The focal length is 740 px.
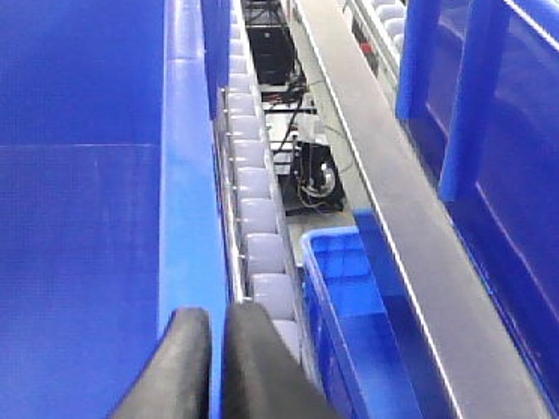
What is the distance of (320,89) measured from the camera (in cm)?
54.4

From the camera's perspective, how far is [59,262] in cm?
40.9

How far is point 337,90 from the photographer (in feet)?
1.636

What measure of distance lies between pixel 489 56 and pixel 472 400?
0.621 ft

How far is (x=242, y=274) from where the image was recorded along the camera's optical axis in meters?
0.435

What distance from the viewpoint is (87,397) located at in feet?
1.100

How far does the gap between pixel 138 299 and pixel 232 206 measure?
11.5cm

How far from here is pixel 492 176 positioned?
0.422 meters

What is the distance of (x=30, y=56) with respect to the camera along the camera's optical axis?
1.485 feet

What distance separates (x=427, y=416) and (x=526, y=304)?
101 mm

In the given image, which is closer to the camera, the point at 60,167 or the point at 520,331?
the point at 520,331

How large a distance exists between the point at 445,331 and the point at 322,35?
1.061 feet

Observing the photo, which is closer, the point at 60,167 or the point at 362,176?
the point at 362,176

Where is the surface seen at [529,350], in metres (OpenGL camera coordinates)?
(0.123, -0.070, -0.386)

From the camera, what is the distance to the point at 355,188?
1.460 ft

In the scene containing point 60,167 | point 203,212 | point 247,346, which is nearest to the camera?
point 247,346

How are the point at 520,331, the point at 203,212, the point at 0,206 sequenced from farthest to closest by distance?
1. the point at 0,206
2. the point at 520,331
3. the point at 203,212

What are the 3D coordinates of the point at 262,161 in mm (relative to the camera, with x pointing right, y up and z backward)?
(-12, 34, -526)

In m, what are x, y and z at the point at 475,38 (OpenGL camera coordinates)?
(0.103, 0.091, -0.398)

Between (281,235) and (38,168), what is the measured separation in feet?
0.541

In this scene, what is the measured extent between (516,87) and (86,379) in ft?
0.823

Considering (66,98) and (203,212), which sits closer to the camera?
(203,212)

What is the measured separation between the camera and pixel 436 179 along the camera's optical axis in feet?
1.630
